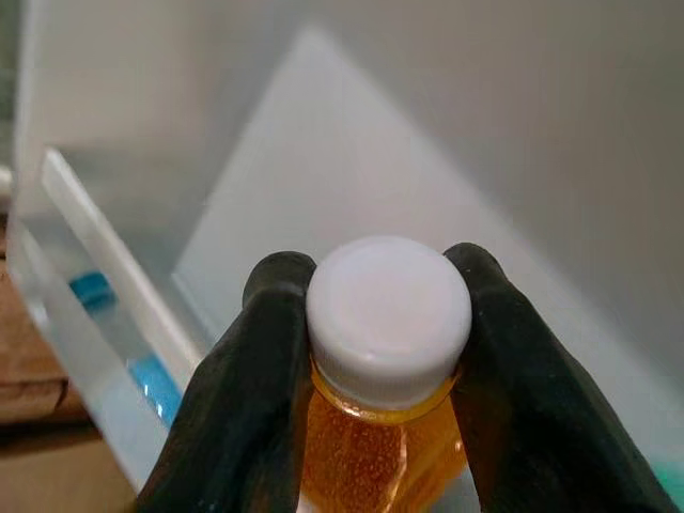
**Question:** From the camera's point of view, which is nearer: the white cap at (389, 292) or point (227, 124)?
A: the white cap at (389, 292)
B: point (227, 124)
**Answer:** A

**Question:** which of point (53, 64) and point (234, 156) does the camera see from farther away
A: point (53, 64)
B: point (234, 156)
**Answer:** B

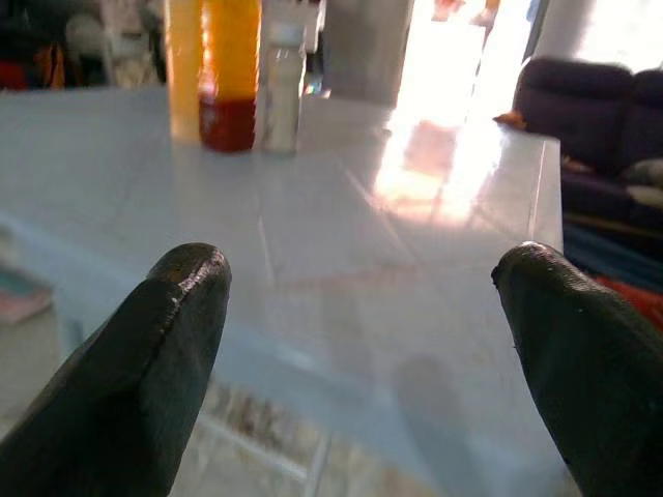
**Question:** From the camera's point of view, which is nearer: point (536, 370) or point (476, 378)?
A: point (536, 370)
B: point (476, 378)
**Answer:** A

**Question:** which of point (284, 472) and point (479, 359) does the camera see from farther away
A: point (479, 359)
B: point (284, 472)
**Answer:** B

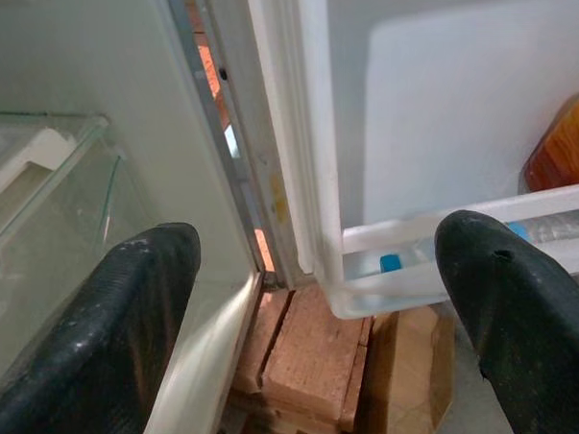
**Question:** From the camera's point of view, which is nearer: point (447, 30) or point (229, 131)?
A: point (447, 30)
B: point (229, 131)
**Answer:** A

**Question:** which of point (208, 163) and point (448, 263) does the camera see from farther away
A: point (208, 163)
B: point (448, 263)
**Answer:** A

